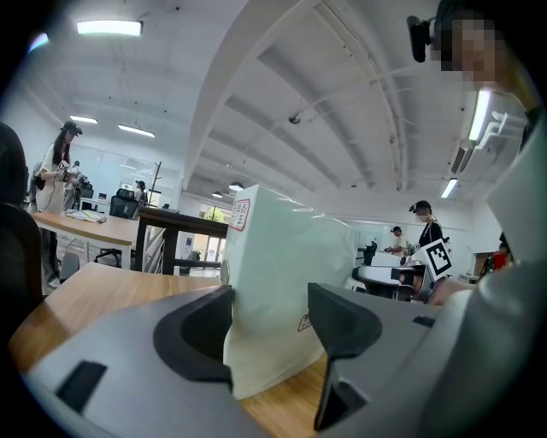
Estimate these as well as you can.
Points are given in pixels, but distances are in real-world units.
measured distance the spot at 310,171 to the spot at 286,192:
2.44 m
Euclidean the spot at 366,119–the spot at 220,137:
4.12 m
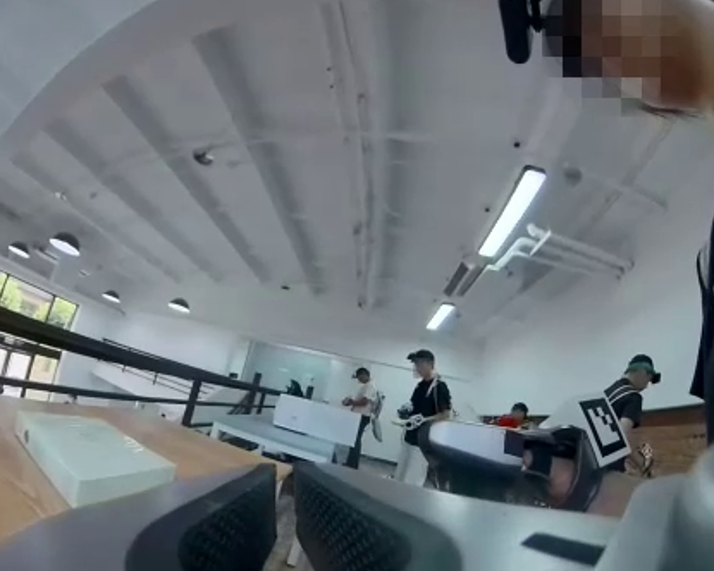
measured distance the spot at 377,233 to the box at 90,454:
3.81 m
Euclidean the spot at 162,470–the spot at 305,155:
3.41 m
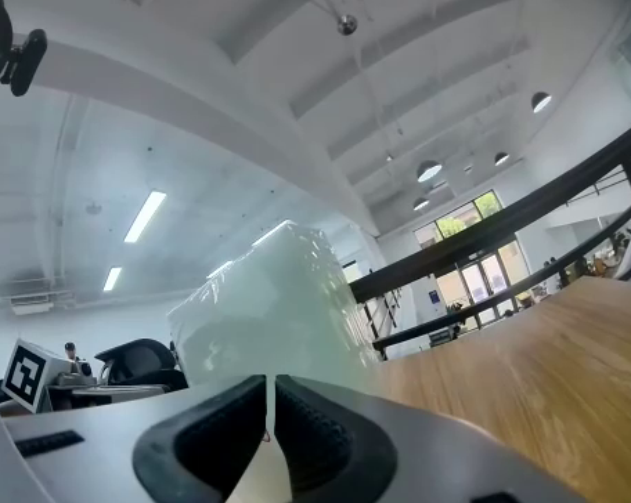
measured distance the spot at 436,371 to the spot at 400,166:
6.45 m
Euclidean the spot at 110,185–the spot at 370,114:
4.76 m
